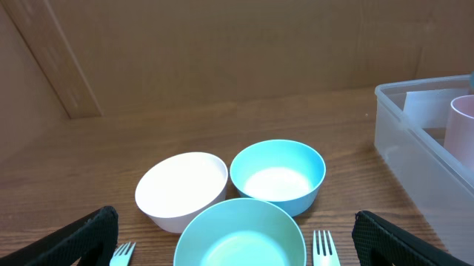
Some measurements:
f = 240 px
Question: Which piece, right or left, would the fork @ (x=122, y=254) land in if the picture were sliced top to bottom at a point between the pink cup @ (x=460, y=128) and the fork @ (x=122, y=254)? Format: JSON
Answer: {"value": "left"}

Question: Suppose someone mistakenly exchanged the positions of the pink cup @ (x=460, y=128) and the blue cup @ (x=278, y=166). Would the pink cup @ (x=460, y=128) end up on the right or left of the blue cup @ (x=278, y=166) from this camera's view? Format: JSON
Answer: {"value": "left"}

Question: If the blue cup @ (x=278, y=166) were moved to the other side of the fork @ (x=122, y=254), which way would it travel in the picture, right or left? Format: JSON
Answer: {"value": "left"}

